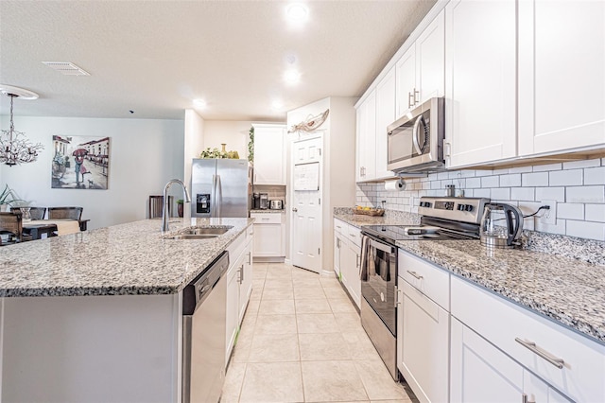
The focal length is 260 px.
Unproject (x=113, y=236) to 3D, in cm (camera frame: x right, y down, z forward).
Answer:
(-116, 21, 162)

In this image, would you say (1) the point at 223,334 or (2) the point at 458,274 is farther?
(1) the point at 223,334

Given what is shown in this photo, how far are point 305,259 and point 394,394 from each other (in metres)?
2.55

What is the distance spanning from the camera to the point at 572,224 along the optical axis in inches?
46.4

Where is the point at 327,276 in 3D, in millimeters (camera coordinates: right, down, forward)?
(349, 1047, 3662)

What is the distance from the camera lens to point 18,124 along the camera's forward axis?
495cm

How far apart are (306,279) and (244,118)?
318 centimetres

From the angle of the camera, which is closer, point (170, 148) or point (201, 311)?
point (201, 311)

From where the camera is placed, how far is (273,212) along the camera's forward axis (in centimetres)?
450

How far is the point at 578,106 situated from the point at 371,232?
1294 mm

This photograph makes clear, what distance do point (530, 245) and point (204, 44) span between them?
9.72 ft

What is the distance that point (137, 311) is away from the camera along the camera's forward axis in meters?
0.83

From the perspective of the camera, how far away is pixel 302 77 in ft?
10.4

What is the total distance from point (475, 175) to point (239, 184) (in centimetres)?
321

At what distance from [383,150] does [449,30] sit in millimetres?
1206

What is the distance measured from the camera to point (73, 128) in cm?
502

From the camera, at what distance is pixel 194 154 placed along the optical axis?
15.1ft

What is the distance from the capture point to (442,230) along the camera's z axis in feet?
6.42

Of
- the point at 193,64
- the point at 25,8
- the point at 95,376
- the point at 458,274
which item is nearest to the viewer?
the point at 95,376

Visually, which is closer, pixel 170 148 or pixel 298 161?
pixel 298 161

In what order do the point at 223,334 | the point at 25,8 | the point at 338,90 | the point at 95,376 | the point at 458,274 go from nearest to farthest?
the point at 95,376 < the point at 458,274 < the point at 223,334 < the point at 25,8 < the point at 338,90

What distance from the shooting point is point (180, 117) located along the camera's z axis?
16.3ft

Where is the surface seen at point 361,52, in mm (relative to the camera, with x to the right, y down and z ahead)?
(592, -1493, 2637)
